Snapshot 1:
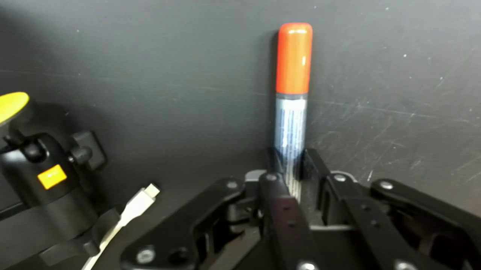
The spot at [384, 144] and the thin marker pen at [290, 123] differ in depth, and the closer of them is the thin marker pen at [290, 123].
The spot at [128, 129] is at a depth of 0.17 m.
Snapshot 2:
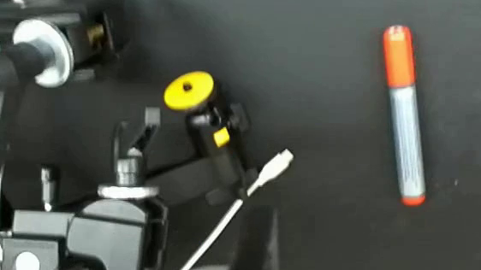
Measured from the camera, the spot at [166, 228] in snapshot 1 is 0.09 m away.
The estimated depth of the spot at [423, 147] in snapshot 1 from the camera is 0.19 m.
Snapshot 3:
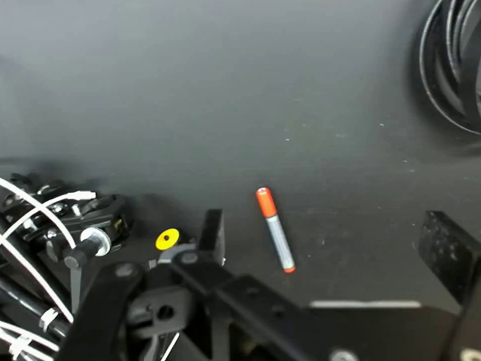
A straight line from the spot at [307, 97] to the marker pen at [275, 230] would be 0.18 m long.
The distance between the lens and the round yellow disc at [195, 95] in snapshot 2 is 0.41 m.
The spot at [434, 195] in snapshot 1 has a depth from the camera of 0.20 m.
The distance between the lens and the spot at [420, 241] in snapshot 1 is 0.11 m.
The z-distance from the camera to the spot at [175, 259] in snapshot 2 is 0.52 m.
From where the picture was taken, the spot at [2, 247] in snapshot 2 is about 0.39 m away.
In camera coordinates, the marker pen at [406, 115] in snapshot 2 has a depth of 0.41 m.
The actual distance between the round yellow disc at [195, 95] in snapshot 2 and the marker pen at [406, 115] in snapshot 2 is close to 0.14 m.
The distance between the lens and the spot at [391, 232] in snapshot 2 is 0.47 m.
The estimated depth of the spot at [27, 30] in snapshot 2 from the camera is 0.35 m.
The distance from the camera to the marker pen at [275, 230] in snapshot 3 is 0.50 m.
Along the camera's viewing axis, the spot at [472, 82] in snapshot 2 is 0.41 m out.
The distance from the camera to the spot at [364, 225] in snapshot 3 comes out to 0.51 m.
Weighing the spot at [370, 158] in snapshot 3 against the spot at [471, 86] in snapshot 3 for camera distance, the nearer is the spot at [471, 86] in snapshot 3.
